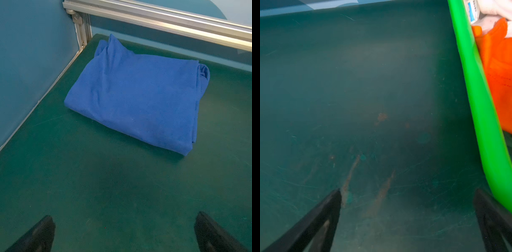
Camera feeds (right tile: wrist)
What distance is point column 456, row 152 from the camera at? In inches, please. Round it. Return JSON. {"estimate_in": 7}
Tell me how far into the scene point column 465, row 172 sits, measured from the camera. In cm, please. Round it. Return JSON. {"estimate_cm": 16}
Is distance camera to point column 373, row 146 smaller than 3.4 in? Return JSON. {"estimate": false}
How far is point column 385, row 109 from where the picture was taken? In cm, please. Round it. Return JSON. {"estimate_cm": 22}
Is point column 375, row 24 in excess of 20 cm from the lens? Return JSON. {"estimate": true}
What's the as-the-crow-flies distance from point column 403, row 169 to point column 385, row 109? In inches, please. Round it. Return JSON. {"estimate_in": 3}
